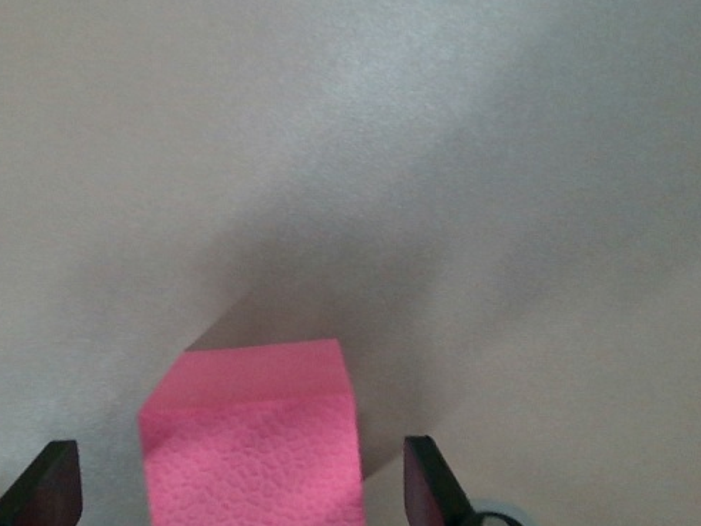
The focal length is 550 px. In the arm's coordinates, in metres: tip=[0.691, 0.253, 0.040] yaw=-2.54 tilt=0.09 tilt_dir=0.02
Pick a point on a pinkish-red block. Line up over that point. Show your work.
Pinkish-red block: at (255, 471)
Spot straight below the gripper: (243, 445)
Gap right in the image ~ 0.005 m
Gap up in the image ~ 0.000 m
Image right, in the arm's axes = (cos(yaw), sin(yaw)) = (cos(-2.54), sin(-2.54)) = (-0.824, -0.566)
Image up, in the arm's axes = (-sin(yaw), cos(yaw)) = (0.566, -0.824)
Move = gap right * image right + gap up * image up = 0.005 * (-0.824, -0.566) + 0.000 * (0.566, -0.824) = (-0.004, -0.003) m
Goal = tip + move = (0.691, 0.253) + (-0.004, -0.003) = (0.687, 0.250) m
Length of the move = sqrt((-0.004)**2 + (-0.003)**2) = 0.005 m
Already lined up (within 0.02 m)? 0.005 < 0.02, so yes
